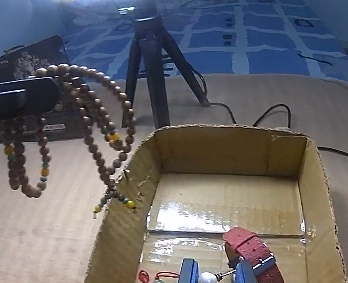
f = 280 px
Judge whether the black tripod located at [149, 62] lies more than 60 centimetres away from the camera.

no

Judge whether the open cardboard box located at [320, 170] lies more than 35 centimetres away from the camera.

no

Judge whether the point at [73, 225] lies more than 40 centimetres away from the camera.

no

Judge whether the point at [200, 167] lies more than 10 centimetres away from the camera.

yes

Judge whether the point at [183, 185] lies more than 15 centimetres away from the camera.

yes

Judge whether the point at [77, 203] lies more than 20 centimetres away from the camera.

yes

